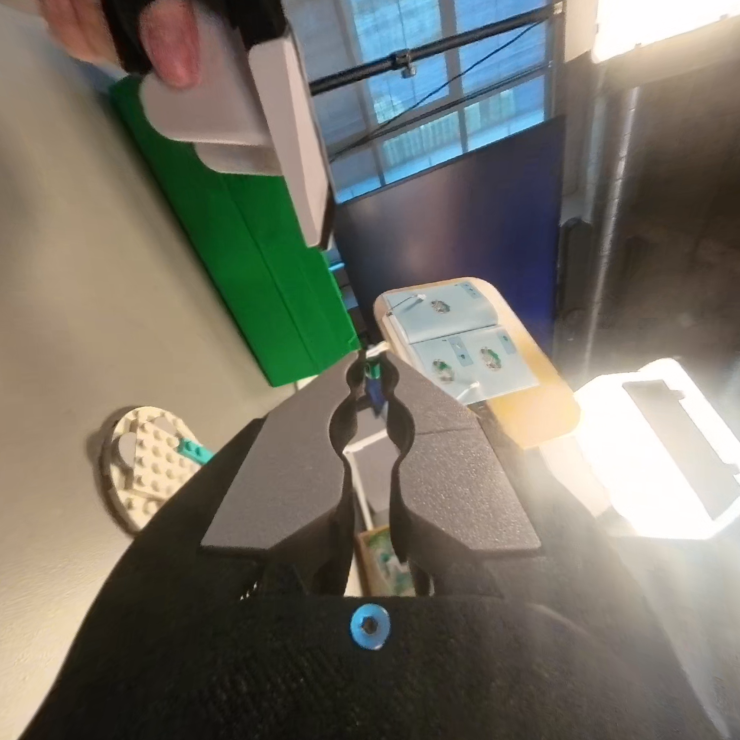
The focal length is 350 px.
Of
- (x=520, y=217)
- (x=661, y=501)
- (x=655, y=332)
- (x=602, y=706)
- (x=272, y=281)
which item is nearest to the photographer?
(x=602, y=706)

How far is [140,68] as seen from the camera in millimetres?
139

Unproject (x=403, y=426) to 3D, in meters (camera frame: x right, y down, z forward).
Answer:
(0.009, 0.016, 0.098)

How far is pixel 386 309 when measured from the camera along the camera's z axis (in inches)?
23.86

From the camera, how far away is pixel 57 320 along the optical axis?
0.137 m

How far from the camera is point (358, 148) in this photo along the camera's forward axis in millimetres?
2560

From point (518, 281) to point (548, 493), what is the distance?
1.817 m

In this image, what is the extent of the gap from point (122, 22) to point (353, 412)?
0.528 feet

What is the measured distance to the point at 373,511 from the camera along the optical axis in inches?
38.34

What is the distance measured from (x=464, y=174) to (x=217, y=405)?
57.18 inches

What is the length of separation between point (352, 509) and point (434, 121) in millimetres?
3122

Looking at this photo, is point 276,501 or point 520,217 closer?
point 276,501

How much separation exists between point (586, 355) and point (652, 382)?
3.294 metres

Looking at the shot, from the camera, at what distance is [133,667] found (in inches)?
1.88

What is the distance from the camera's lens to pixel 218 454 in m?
0.084

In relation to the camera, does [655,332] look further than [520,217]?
Yes

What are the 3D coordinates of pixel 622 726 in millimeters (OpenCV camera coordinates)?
(30, 42, 39)

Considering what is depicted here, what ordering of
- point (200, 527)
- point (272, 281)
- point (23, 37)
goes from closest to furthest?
point (200, 527), point (23, 37), point (272, 281)

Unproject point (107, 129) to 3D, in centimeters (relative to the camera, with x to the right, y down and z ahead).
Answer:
(-17.8, -16.3, 24.6)

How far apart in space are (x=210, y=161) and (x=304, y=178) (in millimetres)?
73

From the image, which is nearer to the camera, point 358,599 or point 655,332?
point 358,599

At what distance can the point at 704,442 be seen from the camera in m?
0.421

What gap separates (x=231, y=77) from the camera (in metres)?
0.129
